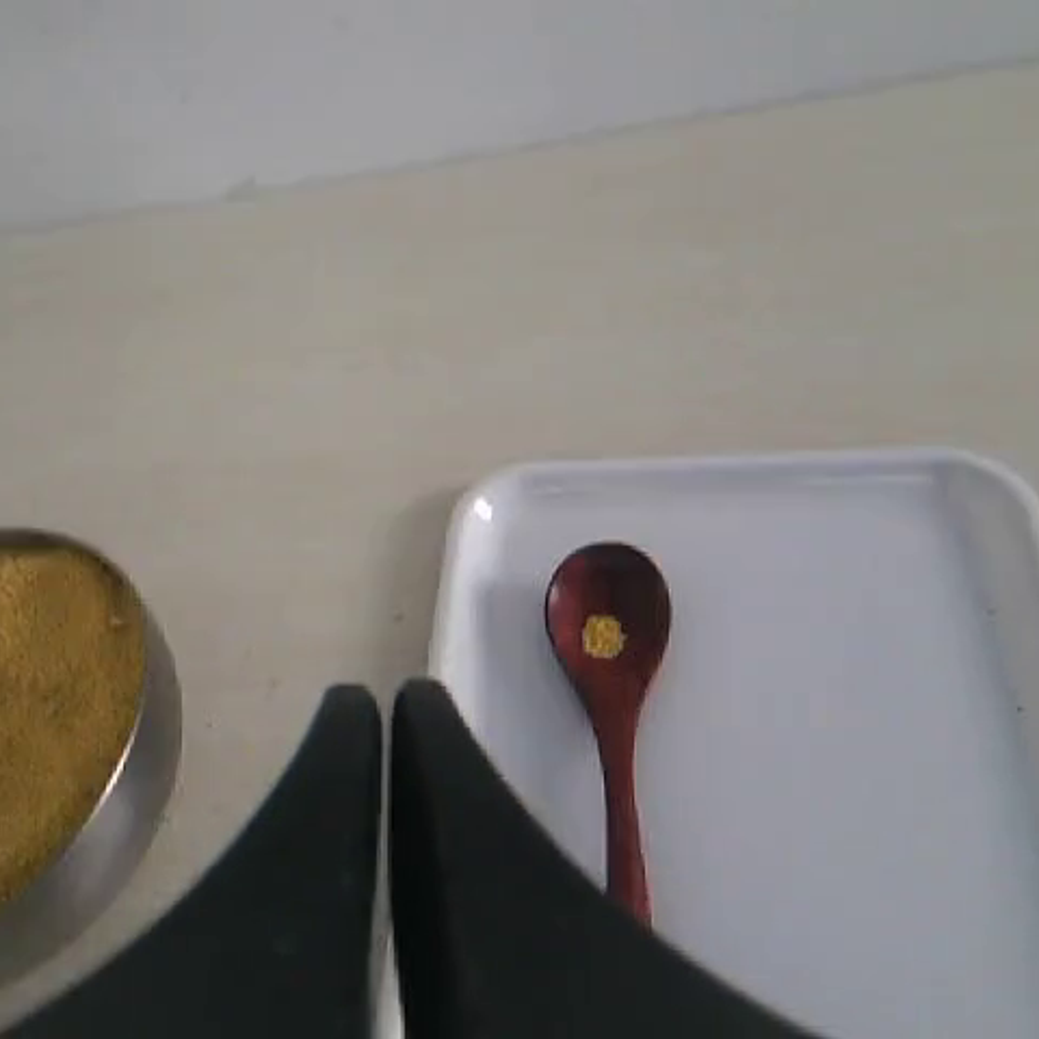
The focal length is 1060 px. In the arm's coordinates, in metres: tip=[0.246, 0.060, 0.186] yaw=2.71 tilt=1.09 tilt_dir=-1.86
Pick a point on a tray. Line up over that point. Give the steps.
Tray: at (862, 763)
Spot straight below the gripper: below the picture
Error right in the picture: about 0.092 m
Error up in the picture: about 0.089 m
Picture right, in the arm's axes = (cos(yaw), sin(yaw)) = (cos(2.71), sin(2.71)) = (-0.908, 0.418)
Picture up, in the arm's axes = (-sin(yaw), cos(yaw)) = (-0.418, -0.908)
Move = error right * picture right + error up * picture up = 0.092 * (-0.908, 0.418) + 0.089 * (-0.418, -0.908) = (-0.121, -0.042) m
Goal = tip + move = (0.246, 0.060) + (-0.121, -0.042) = (0.125, 0.018) m
Length of the move = sqrt((-0.121)^2 + (-0.042)^2) = 0.128 m
Lined up already (within 0.02 m)? 0.128 >= 0.02, so no
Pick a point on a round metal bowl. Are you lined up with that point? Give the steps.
Round metal bowl: at (94, 866)
Spot straight below the gripper: below the picture
Error right in the picture: about -0.116 m
Error up in the picture: about 0.053 m
Picture right, in the arm's axes = (cos(yaw), sin(yaw)) = (cos(2.71), sin(2.71)) = (-0.908, 0.418)
Picture up, in the arm's axes = (-sin(yaw), cos(yaw)) = (-0.418, -0.908)
Move = error right * picture right + error up * picture up = -0.116 * (-0.908, 0.418) + 0.053 * (-0.418, -0.908) = (0.083, -0.097) m
Goal = tip + move = (0.246, 0.060) + (0.083, -0.097) = (0.329, -0.037) m
Length of the move = sqrt(0.083^2 + (-0.097)^2) = 0.128 m
Lined up (within 0.02 m)? 0.128 >= 0.02, so no
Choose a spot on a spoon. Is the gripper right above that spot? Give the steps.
Spoon: at (607, 611)
Spot straight below the gripper: below the picture
Error right in the picture: about 0.026 m
Error up in the picture: about 0.149 m
Picture right, in the arm's axes = (cos(yaw), sin(yaw)) = (cos(2.71), sin(2.71)) = (-0.908, 0.418)
Picture up, in the arm's axes = (-sin(yaw), cos(yaw)) = (-0.418, -0.908)
Move = error right * picture right + error up * picture up = 0.026 * (-0.908, 0.418) + 0.149 * (-0.418, -0.908) = (-0.086, -0.124) m
Goal = tip + move = (0.246, 0.060) + (-0.086, -0.124) = (0.160, -0.064) m
Length of the move = sqrt((-0.086)^2 + (-0.124)^2) = 0.151 m
Lined up (within 0.02 m)? 0.151 >= 0.02, so no
